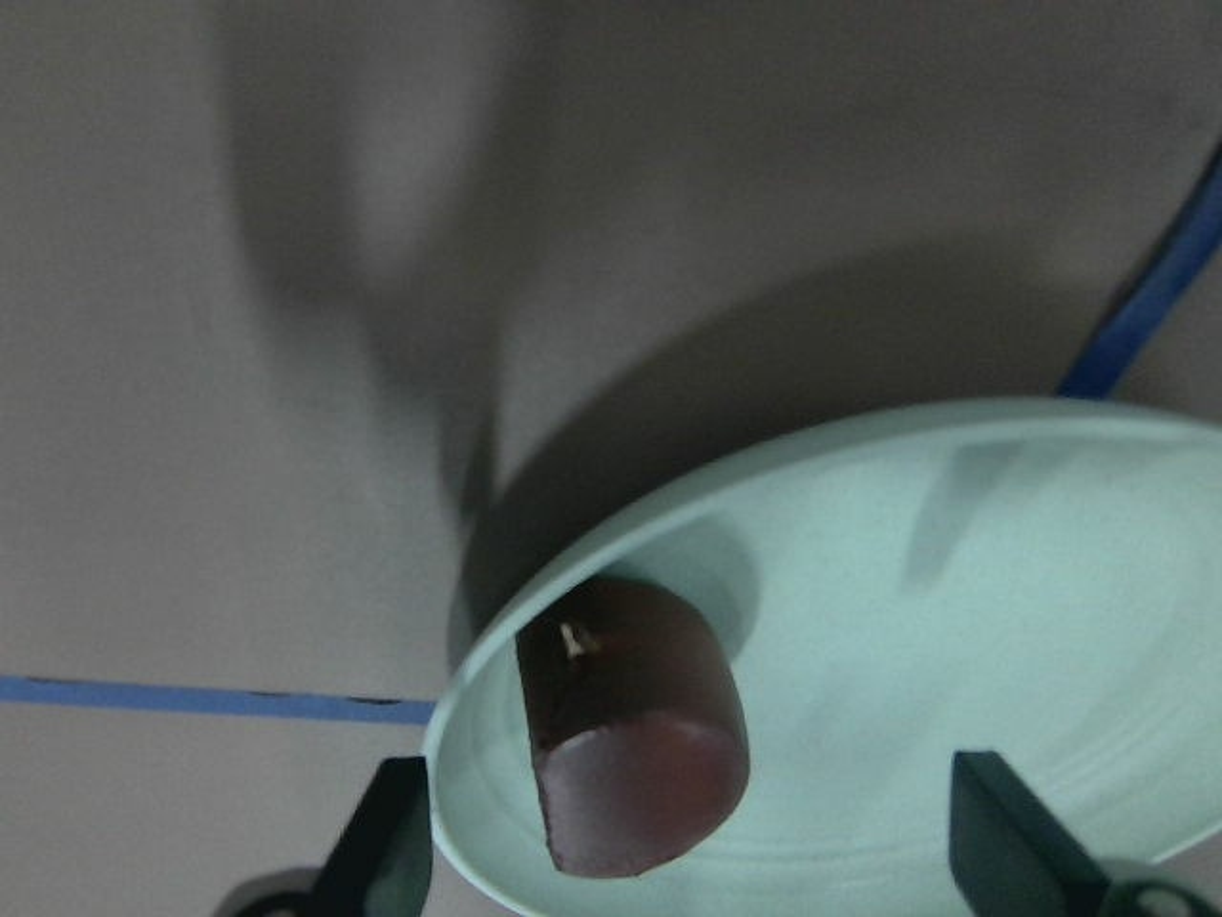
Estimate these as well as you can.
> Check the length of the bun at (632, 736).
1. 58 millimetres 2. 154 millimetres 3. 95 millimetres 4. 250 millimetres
1
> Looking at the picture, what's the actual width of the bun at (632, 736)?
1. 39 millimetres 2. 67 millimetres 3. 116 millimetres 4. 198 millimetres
1
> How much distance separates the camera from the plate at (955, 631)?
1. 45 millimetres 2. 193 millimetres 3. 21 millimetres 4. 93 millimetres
2
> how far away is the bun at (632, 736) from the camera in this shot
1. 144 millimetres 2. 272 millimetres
1
